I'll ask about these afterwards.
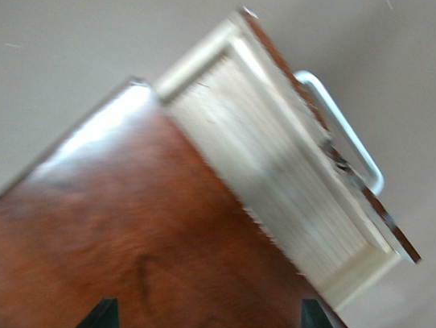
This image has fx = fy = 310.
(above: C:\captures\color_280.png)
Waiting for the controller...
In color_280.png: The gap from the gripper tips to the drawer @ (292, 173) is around 242 millimeters.
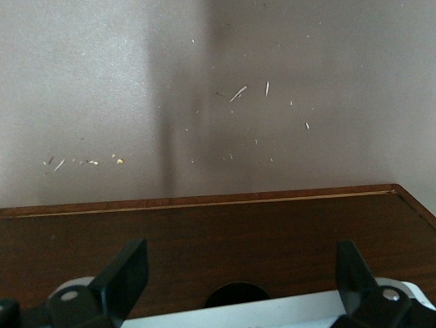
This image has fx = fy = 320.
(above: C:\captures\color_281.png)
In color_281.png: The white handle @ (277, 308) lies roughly 32 millimeters from the fingertips.
